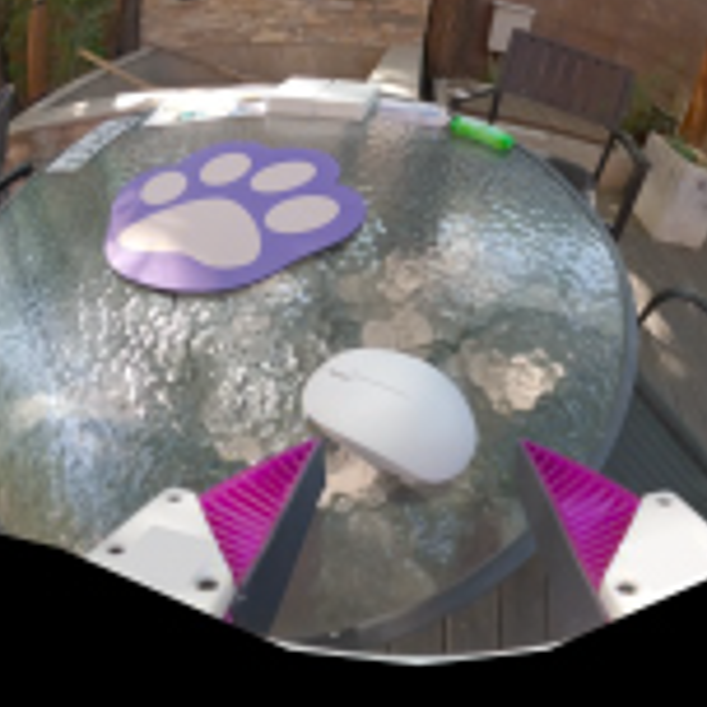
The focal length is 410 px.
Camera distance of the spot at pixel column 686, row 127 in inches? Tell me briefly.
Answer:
65.0 inches, roughly.
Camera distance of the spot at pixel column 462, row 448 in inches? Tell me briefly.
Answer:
8.2 inches, roughly.
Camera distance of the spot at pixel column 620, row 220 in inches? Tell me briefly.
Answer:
35.7 inches, roughly.
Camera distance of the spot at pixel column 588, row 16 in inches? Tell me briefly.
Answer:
80.2 inches, roughly.
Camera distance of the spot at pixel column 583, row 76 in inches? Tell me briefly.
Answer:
39.9 inches, roughly.
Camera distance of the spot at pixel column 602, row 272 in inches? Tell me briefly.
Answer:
13.3 inches, roughly.
